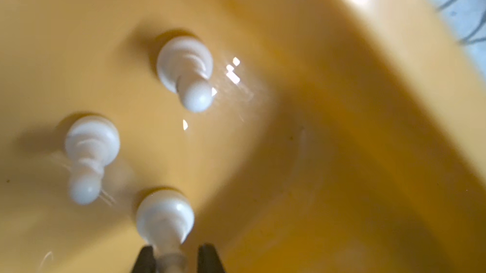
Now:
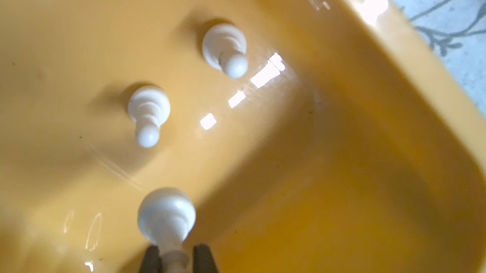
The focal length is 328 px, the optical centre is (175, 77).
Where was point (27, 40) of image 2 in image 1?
out of view
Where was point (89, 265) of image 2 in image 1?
out of view
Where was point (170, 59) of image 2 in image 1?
[116, 83]
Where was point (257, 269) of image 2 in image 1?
out of view
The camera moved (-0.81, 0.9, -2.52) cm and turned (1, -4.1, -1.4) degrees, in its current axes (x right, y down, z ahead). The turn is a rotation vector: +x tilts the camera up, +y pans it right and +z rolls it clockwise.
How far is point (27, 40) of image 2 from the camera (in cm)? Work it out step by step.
Match in image 1: out of view, so can't triangulate
Estimated depth ≈ 11.8 cm
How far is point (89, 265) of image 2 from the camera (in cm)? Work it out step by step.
Match in image 1: out of view, so can't triangulate
Estimated depth ≈ 16.0 cm
